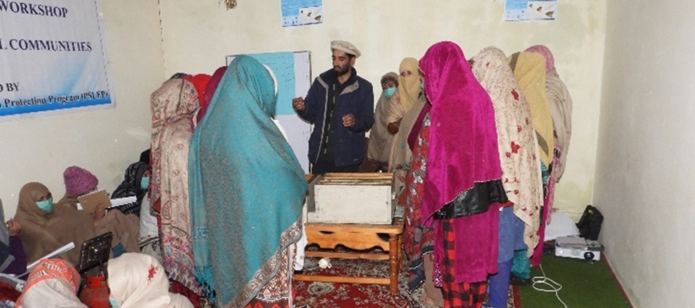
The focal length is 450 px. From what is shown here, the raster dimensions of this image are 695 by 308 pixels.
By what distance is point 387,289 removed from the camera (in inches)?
122

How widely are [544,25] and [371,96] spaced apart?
171 cm

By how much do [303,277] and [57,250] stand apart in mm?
1624

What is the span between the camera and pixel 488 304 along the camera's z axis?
9.10 feet

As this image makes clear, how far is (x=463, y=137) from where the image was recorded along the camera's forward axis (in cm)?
221

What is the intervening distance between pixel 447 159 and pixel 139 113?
3.27 m

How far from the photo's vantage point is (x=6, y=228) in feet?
8.78

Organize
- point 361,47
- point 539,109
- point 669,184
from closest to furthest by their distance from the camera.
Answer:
point 669,184 < point 539,109 < point 361,47

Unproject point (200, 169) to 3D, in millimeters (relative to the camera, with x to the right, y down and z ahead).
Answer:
(-688, 72, 2088)

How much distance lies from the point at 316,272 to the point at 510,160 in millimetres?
1689

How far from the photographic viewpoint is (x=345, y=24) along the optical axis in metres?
4.37

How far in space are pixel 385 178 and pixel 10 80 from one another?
256 cm

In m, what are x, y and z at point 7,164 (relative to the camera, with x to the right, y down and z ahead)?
(-2.27, 0.07, 2.98)

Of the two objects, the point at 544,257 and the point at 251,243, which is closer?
the point at 251,243

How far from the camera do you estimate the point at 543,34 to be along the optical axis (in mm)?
4043

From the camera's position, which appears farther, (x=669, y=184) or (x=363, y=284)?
(x=363, y=284)

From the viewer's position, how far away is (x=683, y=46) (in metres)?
2.18

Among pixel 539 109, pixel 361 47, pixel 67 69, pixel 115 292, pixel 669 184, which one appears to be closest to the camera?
pixel 115 292

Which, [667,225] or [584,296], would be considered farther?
[584,296]

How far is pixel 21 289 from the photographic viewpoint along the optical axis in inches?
84.4

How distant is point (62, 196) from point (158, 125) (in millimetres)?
1400

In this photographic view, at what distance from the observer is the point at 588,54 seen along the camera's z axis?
399 cm

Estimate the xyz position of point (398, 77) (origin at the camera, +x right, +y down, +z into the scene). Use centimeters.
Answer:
(47, -70, 408)
